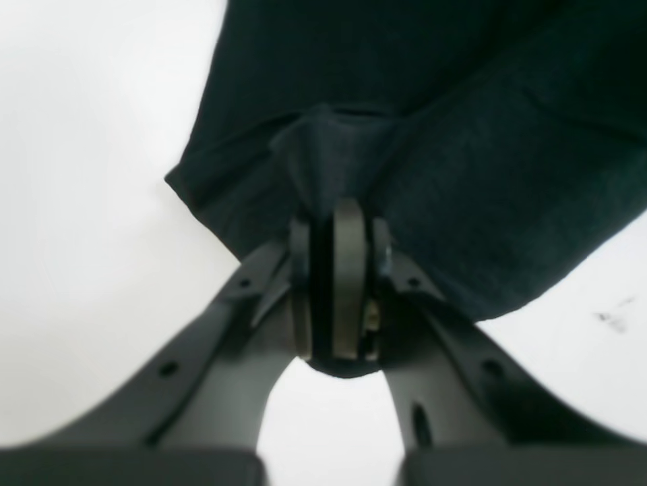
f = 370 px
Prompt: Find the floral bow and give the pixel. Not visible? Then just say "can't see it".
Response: can't see it

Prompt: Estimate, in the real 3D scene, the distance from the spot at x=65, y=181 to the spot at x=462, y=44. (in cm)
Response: approximately 22.7 centimetres

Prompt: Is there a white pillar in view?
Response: no

